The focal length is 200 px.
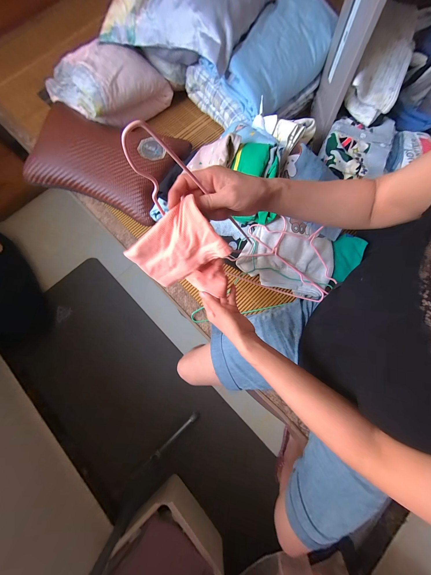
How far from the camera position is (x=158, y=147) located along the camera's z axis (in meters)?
0.614

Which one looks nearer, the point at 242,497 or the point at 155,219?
the point at 155,219

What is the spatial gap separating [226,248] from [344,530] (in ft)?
1.996

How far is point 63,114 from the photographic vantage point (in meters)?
0.640

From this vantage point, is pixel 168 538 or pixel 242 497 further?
pixel 242 497

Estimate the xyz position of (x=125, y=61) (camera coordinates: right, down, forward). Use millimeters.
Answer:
(-273, -682, 606)

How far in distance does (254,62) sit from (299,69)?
0.166 meters

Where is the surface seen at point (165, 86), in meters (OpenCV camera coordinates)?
(-0.161, -0.651, 0.648)

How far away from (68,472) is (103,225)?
3.612 ft

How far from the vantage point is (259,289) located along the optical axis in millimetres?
572

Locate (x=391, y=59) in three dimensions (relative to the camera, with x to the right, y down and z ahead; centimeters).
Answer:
(41.9, -54.2, 47.6)

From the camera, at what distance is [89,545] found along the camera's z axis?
75.0 centimetres

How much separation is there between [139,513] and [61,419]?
0.502m

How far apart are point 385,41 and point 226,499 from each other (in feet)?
5.029

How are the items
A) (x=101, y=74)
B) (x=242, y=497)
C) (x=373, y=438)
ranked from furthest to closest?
(x=242, y=497)
(x=101, y=74)
(x=373, y=438)

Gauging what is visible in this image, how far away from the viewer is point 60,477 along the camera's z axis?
0.866 m

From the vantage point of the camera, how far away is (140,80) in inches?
23.92

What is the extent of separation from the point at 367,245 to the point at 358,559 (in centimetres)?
120.7

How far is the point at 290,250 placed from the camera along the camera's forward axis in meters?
0.524

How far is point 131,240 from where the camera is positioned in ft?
2.016

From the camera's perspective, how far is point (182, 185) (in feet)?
0.824

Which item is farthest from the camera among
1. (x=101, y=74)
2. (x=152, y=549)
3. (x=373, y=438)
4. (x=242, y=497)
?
(x=242, y=497)

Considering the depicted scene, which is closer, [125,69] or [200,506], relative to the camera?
[125,69]
